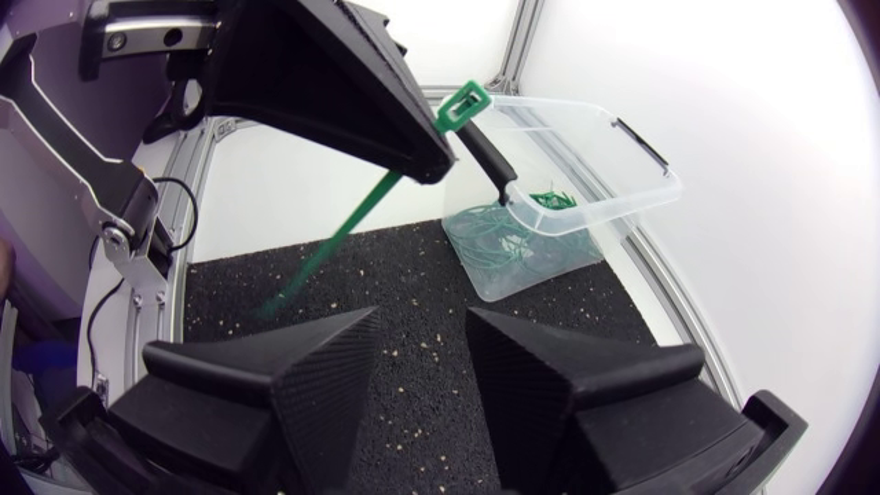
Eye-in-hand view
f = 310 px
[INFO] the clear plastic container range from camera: 46.5 centimeters.
